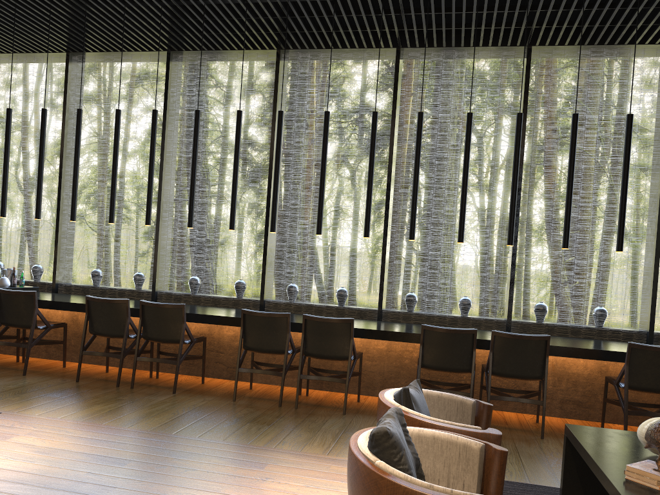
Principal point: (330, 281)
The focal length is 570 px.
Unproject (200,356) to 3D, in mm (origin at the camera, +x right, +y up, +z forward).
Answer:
(-1292, -744, 5675)

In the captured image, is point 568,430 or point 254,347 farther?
point 254,347

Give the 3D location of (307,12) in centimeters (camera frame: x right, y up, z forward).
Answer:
(-24, 287, 609)

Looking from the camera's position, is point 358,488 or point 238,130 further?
point 238,130

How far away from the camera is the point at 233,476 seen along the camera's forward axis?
328 cm

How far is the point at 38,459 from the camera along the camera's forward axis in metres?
3.34

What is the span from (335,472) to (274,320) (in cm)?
188

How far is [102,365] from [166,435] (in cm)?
273

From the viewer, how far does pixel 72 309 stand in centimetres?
602

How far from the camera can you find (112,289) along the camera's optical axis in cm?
770

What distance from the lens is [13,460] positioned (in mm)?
3298

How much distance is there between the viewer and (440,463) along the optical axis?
7.74 feet

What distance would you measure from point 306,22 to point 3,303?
4.61m

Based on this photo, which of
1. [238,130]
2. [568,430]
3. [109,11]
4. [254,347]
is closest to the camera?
[568,430]

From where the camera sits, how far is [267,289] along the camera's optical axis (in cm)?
724

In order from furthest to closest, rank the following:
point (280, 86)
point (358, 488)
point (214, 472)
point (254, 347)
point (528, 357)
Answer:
point (280, 86) > point (254, 347) > point (528, 357) > point (214, 472) > point (358, 488)

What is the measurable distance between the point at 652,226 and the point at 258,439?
5054 millimetres

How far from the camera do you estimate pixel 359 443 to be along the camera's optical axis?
2.07 metres

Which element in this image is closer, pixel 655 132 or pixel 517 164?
pixel 517 164

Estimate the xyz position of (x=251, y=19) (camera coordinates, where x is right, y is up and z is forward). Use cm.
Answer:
(-94, 314, 684)

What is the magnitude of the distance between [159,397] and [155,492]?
6.97ft

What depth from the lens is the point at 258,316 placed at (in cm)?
510

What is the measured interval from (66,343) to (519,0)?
234 inches
